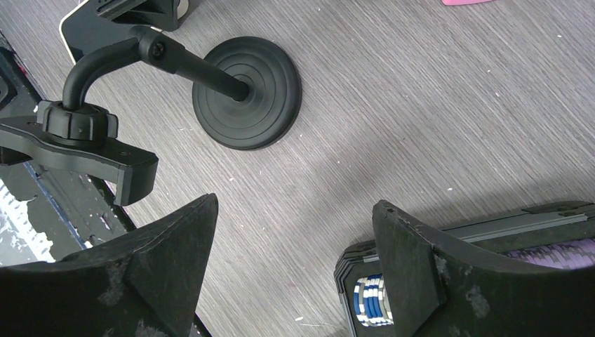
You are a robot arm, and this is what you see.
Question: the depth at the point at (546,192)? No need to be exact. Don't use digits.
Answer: Twenty-six centimetres.

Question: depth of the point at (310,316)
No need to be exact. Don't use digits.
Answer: Thirty-one centimetres.

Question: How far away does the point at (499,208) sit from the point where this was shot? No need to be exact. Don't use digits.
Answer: Twenty-seven centimetres.

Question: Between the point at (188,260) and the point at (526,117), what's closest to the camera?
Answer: The point at (188,260).

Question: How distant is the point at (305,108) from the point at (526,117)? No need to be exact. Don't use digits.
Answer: Nineteen centimetres.

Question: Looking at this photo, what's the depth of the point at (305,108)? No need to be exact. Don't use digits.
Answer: Thirty centimetres.

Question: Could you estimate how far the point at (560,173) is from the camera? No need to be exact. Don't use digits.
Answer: Twenty-five centimetres.

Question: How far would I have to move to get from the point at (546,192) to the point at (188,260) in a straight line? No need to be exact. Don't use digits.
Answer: Twenty-nine centimetres.

